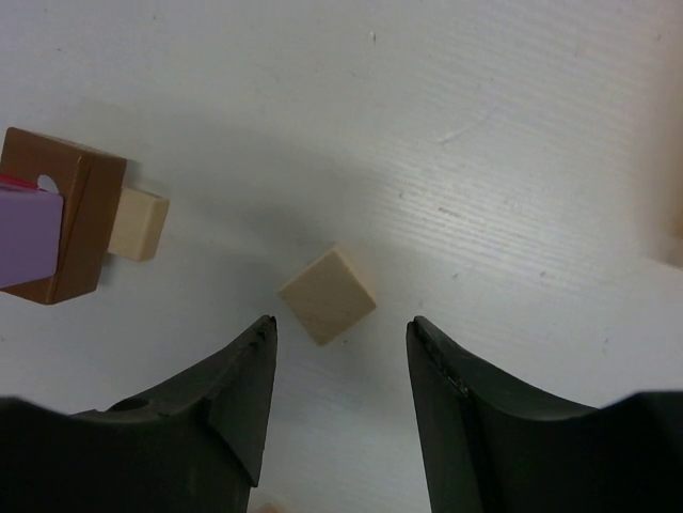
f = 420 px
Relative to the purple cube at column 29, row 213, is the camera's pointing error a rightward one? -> yes
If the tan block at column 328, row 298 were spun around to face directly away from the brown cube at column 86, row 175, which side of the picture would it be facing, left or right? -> right
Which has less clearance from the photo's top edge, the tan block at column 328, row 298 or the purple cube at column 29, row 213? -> the purple cube
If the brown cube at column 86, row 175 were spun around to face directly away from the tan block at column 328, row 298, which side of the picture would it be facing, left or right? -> left
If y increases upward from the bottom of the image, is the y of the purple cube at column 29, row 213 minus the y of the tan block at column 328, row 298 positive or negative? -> positive
